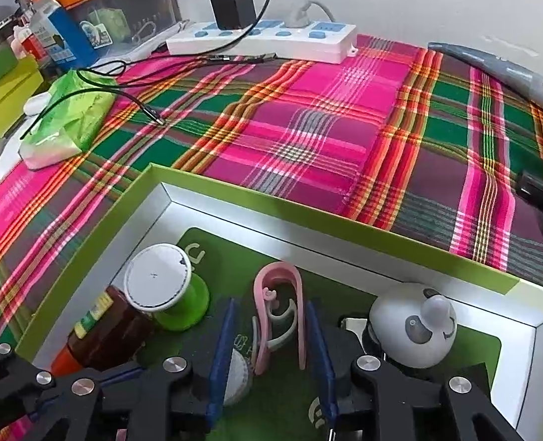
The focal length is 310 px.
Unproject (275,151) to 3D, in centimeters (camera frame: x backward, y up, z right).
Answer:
(-21.1, 4.8, 0.3)

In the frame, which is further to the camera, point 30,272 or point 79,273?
point 30,272

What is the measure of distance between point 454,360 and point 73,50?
0.68 meters

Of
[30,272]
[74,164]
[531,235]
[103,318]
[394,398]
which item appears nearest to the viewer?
[394,398]

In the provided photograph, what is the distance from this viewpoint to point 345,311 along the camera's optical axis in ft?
0.45

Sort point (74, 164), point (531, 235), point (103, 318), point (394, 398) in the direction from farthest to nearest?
point (74, 164), point (531, 235), point (103, 318), point (394, 398)

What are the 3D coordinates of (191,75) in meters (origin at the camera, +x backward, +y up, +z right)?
(-0.324, 0.171, -0.093)

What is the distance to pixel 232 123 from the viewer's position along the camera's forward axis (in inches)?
9.41

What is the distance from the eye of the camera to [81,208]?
0.702 feet

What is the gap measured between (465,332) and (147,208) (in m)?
0.19

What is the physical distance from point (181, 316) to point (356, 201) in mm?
117

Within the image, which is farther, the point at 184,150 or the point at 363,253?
the point at 184,150

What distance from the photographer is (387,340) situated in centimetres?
10.6

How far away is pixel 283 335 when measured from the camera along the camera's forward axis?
12.4 cm

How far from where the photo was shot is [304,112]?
22.6cm

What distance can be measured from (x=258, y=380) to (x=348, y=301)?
5.6cm

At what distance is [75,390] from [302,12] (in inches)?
15.36

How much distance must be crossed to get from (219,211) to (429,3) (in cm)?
45.0

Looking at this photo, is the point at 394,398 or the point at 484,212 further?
the point at 484,212

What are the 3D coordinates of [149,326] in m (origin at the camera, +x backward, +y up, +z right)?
(-0.135, -0.051, -0.059)

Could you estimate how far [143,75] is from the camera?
0.35 meters

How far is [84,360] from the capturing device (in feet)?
0.36

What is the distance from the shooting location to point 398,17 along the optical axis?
14.78 inches
